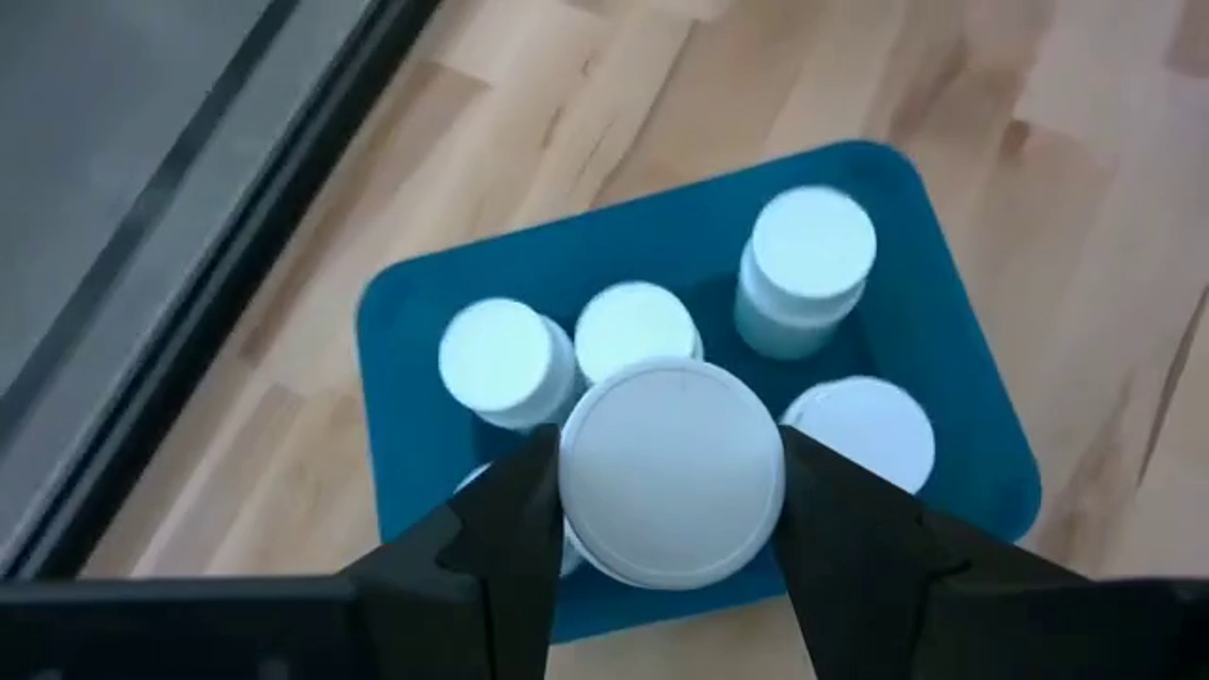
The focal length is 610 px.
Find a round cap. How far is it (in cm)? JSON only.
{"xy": [669, 463], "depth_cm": 9.4}
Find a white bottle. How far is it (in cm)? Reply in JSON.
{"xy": [813, 244], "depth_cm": 18.0}
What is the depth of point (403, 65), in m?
0.309
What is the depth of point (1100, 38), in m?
0.258
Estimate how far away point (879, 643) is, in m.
0.068
